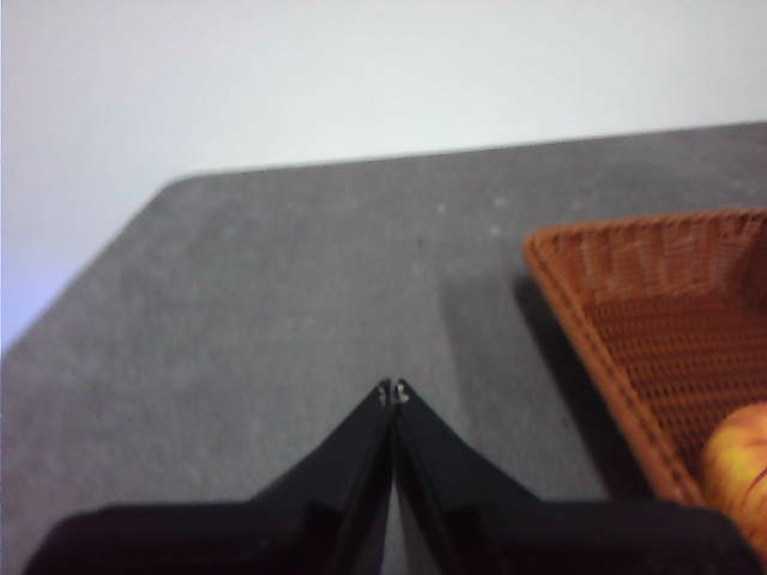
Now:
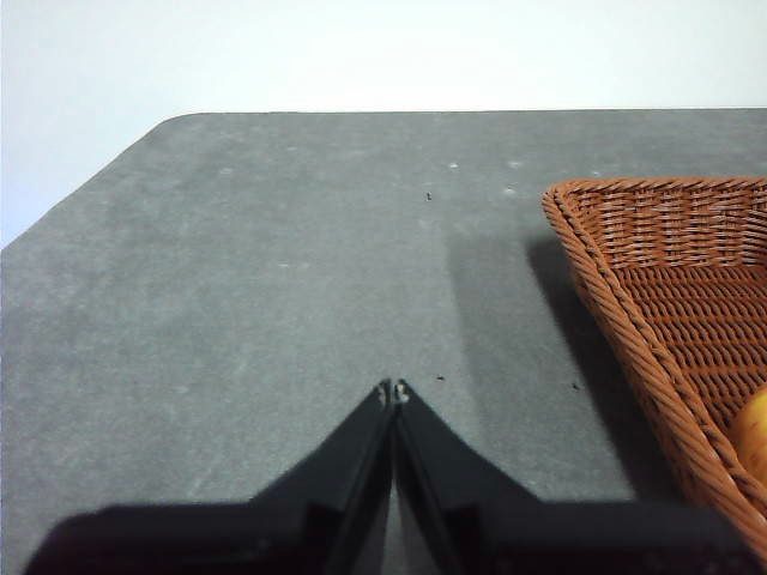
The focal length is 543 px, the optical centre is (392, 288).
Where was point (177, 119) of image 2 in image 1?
[178, 182]
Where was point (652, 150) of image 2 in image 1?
[629, 178]
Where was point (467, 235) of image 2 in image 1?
[458, 278]
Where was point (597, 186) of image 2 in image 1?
[572, 230]
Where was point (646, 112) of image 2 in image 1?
[622, 138]
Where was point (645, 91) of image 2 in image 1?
[619, 119]
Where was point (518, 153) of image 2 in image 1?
[502, 191]
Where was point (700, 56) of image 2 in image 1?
[669, 82]
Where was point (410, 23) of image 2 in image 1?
[391, 76]
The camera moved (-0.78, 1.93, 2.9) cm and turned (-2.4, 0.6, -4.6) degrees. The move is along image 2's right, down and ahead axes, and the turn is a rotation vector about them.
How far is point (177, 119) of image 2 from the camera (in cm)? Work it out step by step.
In image 1: (178, 182)
Lens distortion: small
Corrected for the turn = (178, 182) rotated by (2.4, -0.6, 4.6) degrees = (180, 140)
Shift in y = 140 - 119 = 21 px
Pixels from centre = 140 - 288 = -148 px
Depth = (focal length · move down - pixels from centre · move ahead) / shift = (543 · 1.93 - (-148) · 2.9) / 21 = (1047.99 - (-429.2)) / 21 = 1477.19 / 21 = 70.3 cm
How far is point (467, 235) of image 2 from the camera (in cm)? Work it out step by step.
In image 1: (458, 278)
Lens distortion: small
Corrected for the turn = (458, 278) rotated by (2.4, -0.6, 4.6) degrees = (454, 260)
Shift in y = 260 - 235 = 25 px
Pixels from centre = 260 - 288 = -28 px
Depth = (focal length · move down - pixels from centre · move ahead) / shift = (543 · 1.93 - (-28) · 2.9) / 25 = (1047.99 - (-81.2)) / 25 = 1129.19 / 25 = 45.2 cm
